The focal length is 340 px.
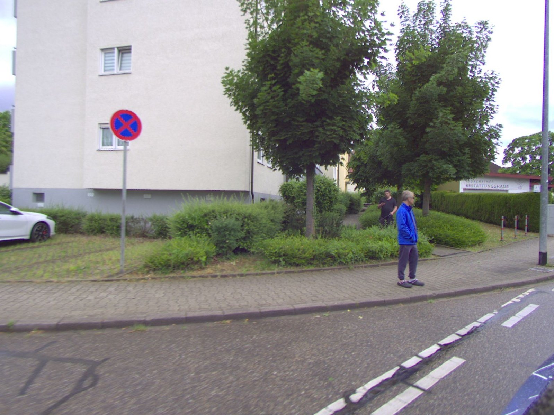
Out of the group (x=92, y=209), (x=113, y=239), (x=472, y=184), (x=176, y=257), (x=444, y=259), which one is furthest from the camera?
(x=472, y=184)

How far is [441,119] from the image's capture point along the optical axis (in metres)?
11.8

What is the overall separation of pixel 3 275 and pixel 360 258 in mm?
7258

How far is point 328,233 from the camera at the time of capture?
9418mm

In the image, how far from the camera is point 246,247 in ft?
26.6

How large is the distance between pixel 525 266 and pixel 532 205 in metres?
12.2

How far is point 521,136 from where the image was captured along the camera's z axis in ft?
151

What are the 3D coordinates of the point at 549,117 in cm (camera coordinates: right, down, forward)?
(679, -217, 875)

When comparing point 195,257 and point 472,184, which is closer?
point 195,257

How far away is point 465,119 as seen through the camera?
12133mm

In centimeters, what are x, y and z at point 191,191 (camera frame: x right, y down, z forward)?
(-317, -58, 1268)

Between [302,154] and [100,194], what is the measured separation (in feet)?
31.0

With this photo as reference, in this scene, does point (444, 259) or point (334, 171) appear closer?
point (444, 259)

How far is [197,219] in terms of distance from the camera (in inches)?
320

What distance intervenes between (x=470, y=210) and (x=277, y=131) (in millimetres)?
24061

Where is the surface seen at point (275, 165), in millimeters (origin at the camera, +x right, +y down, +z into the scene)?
(-55, -1076, 9061)

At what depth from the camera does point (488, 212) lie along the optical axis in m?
23.4

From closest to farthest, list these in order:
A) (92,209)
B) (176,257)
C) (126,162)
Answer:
(176,257)
(126,162)
(92,209)

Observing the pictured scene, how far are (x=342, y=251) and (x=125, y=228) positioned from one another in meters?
8.22

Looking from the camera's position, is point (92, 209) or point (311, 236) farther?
point (92, 209)

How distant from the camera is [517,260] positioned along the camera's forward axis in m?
9.07

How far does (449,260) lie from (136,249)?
815 cm

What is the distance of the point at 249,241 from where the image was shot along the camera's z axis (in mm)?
8120
